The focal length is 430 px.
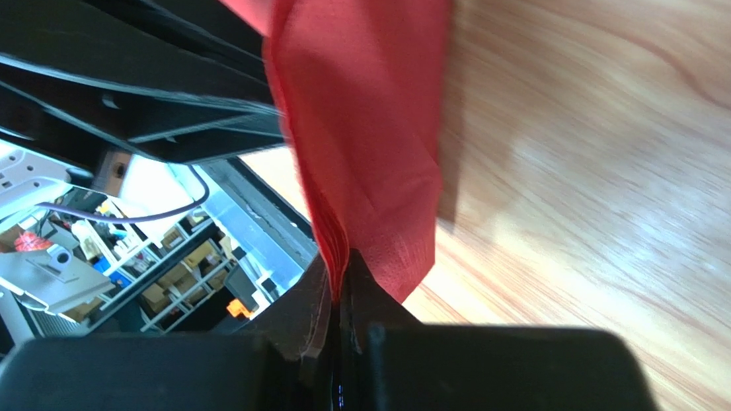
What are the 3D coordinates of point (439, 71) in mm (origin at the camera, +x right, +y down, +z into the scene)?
(20, -37, 120)

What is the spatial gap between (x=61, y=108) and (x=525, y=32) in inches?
4.61

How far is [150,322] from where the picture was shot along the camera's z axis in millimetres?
4129

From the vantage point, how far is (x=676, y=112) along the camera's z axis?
8.4 centimetres

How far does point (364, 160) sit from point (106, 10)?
7.8cm

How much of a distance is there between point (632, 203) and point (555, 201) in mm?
21

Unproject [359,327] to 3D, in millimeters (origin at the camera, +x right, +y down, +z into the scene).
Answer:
(-1, 22, 78)

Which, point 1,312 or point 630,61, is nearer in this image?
point 630,61

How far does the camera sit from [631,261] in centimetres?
11.8

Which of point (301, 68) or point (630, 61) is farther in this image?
point (301, 68)

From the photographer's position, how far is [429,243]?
0.546 ft

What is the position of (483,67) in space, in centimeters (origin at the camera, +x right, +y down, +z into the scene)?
(3.0, -3.5, 11.0)

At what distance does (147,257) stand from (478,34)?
463.0cm

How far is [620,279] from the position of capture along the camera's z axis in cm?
12.6

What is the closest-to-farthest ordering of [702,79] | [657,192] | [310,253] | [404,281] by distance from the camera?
[702,79] → [657,192] → [404,281] → [310,253]

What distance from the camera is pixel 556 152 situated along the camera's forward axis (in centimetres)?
11.1

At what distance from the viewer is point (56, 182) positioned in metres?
0.45

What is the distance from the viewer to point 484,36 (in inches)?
4.07

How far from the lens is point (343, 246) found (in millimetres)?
128

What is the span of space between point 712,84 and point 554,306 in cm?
10.4

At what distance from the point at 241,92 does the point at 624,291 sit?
123mm

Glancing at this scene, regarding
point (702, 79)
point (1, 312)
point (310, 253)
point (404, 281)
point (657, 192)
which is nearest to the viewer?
point (702, 79)

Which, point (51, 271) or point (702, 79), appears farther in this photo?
point (51, 271)
